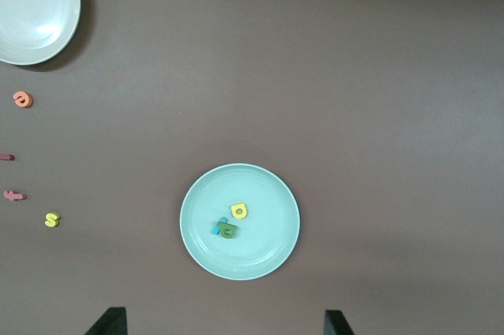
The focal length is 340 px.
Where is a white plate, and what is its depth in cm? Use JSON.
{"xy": [23, 24], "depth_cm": 54.1}
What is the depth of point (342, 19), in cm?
52.4
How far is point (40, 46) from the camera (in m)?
0.54
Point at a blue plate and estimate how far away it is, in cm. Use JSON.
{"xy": [262, 241], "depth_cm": 58.1}
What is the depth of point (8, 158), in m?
0.58
